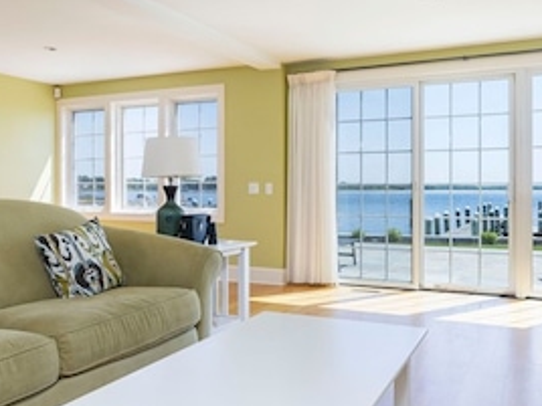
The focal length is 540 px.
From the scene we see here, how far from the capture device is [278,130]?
5.59 metres

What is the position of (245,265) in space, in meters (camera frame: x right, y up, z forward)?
(-0.16, -0.43, 3.76)

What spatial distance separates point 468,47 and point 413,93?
641 millimetres

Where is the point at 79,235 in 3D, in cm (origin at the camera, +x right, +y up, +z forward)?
(-96, -16, 280)

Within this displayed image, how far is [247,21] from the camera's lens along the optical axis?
168 inches

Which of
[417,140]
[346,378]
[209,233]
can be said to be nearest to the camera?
[346,378]

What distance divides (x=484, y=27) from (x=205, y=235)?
110 inches

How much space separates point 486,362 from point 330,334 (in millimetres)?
1481

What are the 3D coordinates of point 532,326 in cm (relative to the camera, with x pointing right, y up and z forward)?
(188, -88, 374)

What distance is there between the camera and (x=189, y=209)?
596 cm

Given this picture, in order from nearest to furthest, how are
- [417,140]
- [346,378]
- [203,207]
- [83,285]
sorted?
[346,378] → [83,285] → [417,140] → [203,207]

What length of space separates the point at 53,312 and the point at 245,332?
2.58 feet

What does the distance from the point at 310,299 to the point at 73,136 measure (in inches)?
152

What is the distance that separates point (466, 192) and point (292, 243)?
1791 millimetres

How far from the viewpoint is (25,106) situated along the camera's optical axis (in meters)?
6.45

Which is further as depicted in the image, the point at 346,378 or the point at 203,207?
the point at 203,207

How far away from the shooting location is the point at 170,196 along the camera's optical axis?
3.66 metres

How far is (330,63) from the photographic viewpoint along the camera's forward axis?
17.8 feet

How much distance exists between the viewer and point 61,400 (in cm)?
202

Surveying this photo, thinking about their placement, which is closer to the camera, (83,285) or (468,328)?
(83,285)

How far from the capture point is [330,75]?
5272mm

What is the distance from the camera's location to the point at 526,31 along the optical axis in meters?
4.34
